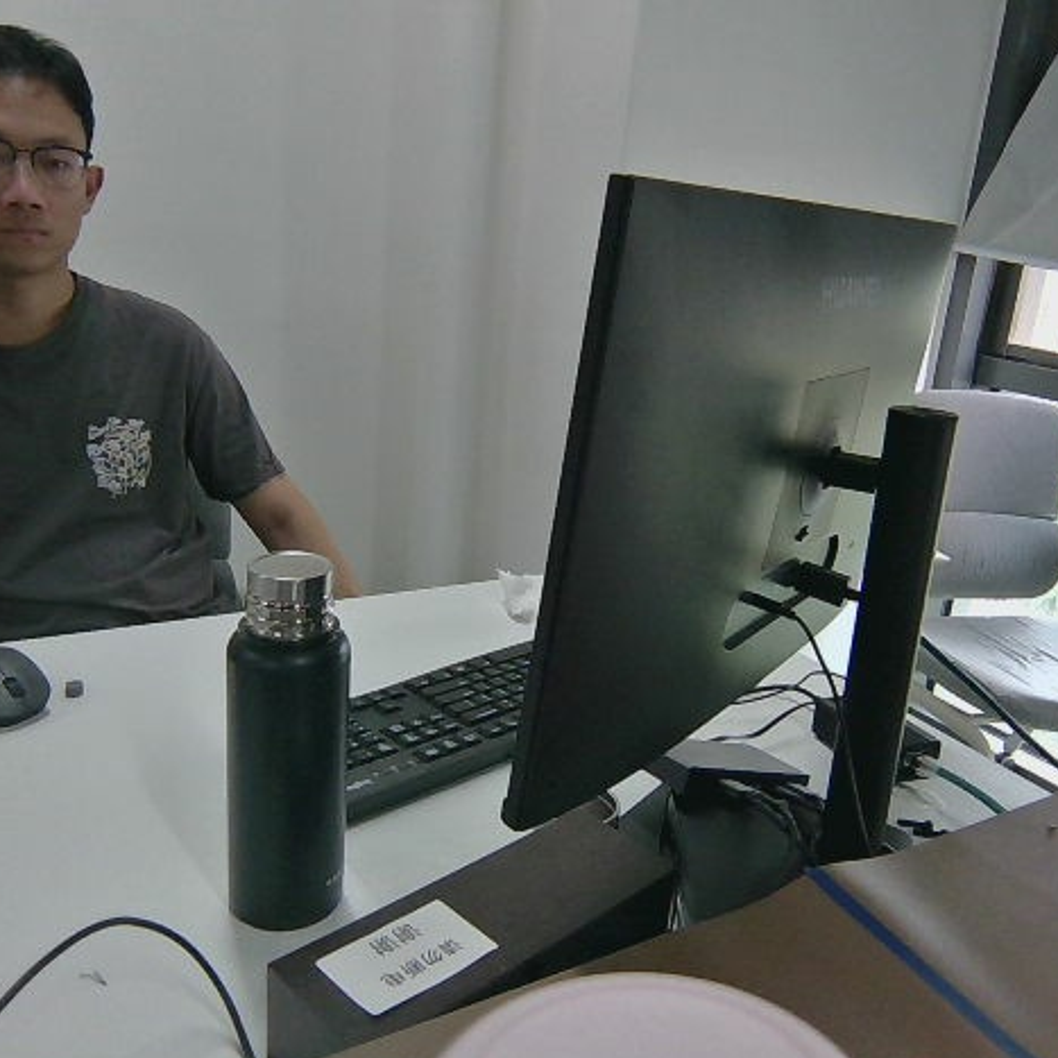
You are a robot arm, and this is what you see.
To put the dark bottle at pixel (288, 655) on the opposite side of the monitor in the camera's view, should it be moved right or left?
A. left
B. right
B
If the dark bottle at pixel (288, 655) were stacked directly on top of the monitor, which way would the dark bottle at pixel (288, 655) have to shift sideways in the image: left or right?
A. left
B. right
B
